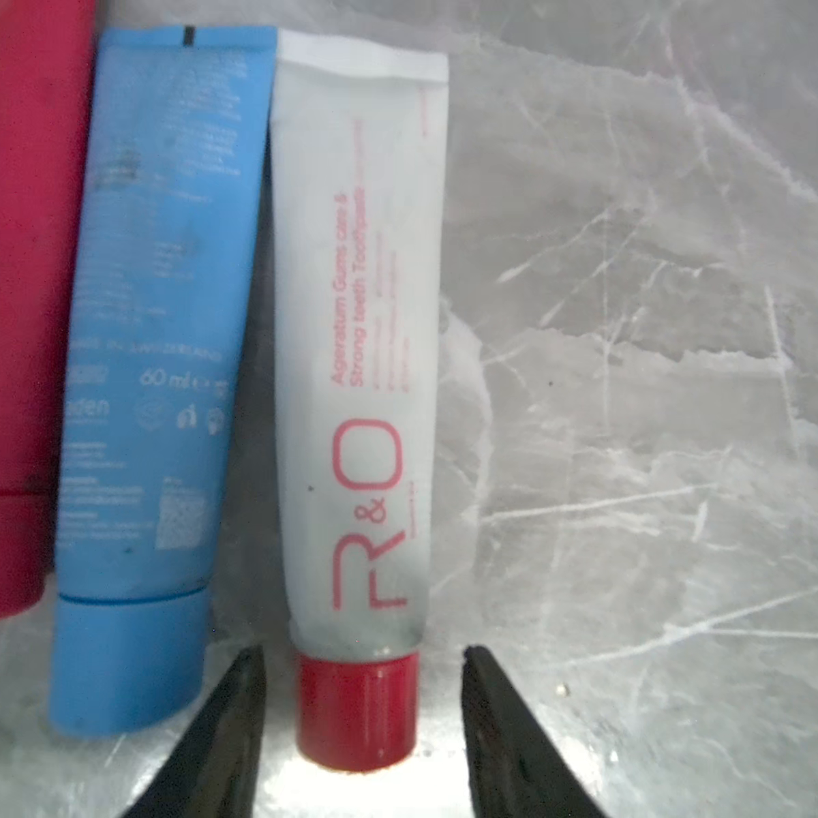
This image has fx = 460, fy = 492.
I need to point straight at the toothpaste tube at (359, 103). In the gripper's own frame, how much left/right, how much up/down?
Left: 0.4 centimeters, up: 10.0 centimeters.
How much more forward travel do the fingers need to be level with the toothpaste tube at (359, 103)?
6.9 centimeters.
